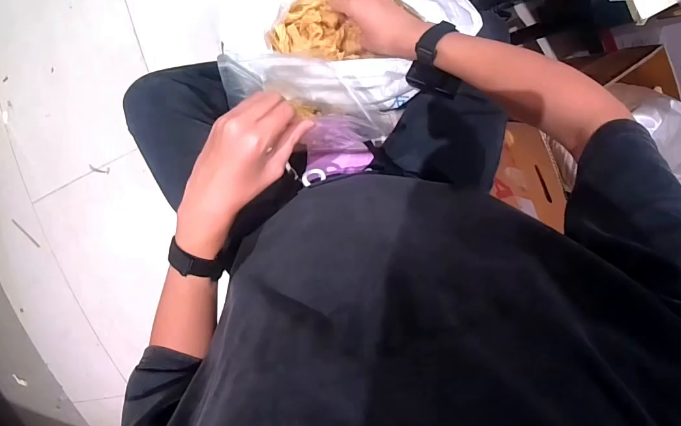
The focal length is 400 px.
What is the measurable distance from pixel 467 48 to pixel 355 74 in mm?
170

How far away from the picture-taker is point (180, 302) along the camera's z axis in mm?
389

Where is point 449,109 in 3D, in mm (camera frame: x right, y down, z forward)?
(167, -156, 581)

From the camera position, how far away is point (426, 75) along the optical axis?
18.69 inches

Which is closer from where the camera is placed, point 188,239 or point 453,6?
point 188,239

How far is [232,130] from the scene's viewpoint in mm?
340

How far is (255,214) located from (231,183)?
21.2cm

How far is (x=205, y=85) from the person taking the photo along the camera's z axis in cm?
63.2

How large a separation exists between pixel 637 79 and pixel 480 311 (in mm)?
877

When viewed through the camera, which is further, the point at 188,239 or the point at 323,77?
the point at 323,77

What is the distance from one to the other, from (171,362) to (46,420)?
1.60m

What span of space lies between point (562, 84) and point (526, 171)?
0.51 m

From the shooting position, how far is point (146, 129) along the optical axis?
1.865 feet

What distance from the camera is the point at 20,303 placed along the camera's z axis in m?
1.13

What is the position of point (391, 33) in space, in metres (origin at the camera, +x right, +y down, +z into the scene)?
(0.065, -0.221, 0.459)

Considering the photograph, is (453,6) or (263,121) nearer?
(263,121)

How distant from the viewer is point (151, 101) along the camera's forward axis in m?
0.55

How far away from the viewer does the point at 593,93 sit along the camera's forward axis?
0.29 metres

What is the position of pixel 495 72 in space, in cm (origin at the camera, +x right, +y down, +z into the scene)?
(16.0, -14.0, 37.0)

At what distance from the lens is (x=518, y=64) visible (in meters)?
0.34

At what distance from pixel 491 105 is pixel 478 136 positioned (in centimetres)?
7.0
